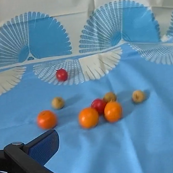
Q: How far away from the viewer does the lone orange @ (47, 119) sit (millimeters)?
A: 354 millimeters
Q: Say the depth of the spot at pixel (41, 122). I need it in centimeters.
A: 35.4 centimeters
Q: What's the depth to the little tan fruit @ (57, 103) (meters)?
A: 0.396 meters
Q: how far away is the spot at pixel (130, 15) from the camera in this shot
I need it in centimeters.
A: 56.1 centimeters
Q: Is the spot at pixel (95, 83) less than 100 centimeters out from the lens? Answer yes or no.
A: Yes
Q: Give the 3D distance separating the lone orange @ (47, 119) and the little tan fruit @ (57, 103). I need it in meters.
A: 0.052 meters
